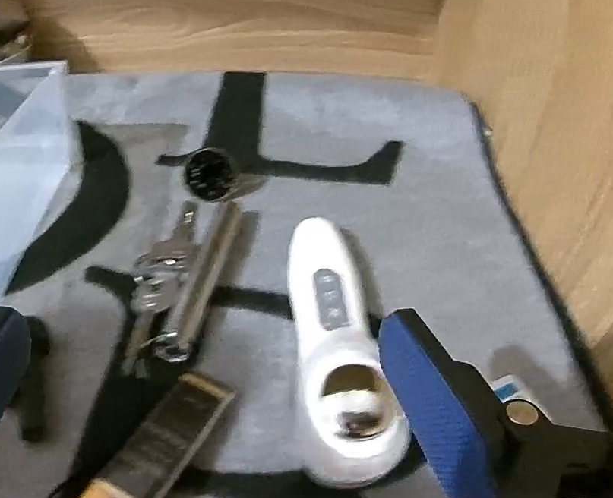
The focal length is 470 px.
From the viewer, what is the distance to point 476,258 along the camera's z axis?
26.3 cm

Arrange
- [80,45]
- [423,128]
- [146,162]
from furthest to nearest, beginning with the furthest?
[80,45]
[423,128]
[146,162]

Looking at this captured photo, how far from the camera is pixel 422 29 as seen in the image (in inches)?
16.99

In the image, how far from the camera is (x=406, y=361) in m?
0.104

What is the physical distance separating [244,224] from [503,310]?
0.155 m

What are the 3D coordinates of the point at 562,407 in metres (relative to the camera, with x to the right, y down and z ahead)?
(0.122, 0.075, 0.186)

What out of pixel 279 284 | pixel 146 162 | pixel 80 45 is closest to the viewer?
pixel 279 284

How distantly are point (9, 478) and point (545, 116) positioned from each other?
328mm

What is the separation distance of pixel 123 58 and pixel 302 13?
19.6 cm

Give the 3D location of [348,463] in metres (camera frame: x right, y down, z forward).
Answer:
(0.017, 0.072, 0.146)

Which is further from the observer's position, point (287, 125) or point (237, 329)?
point (287, 125)

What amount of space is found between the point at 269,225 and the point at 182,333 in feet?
0.312

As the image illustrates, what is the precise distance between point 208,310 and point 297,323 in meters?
0.046

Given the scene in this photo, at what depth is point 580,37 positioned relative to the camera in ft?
0.660

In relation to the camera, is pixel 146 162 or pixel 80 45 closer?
pixel 146 162

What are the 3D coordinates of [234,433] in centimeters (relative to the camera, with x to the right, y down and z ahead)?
(-2.6, 7.5, 17.7)

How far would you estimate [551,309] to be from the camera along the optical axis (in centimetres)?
22.9

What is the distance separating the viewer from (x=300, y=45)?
1.450 ft

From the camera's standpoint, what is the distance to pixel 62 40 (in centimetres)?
41.2

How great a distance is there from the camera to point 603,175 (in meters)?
0.197

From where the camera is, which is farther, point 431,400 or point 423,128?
point 423,128

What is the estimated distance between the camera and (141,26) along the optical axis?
41.4cm

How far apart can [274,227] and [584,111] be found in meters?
0.189
